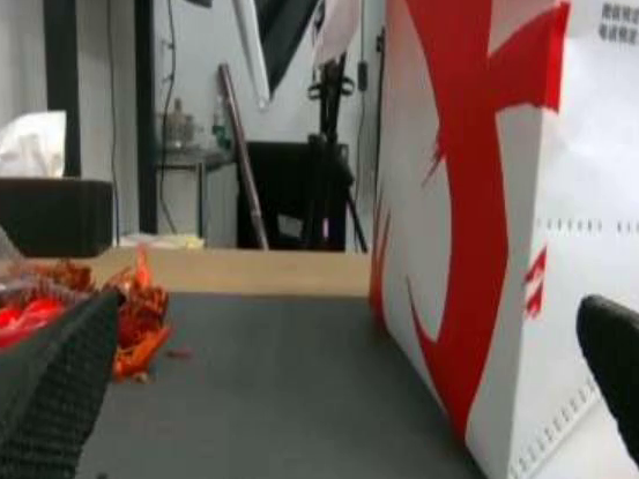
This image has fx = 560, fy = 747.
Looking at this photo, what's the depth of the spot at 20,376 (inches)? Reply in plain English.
The spot at 20,376 has a depth from the camera of 3.4in.
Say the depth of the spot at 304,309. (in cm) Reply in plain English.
Along the camera's viewing axis, the spot at 304,309 is 52.3cm out.
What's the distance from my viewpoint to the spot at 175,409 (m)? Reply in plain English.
In camera coordinates, the spot at 175,409 has a depth of 0.321m.
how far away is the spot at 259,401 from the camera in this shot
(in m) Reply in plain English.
Seen from the camera, the spot at 259,401 lies at a depth of 0.338m.
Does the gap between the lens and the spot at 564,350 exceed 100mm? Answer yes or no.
Yes
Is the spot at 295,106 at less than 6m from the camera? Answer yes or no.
Yes
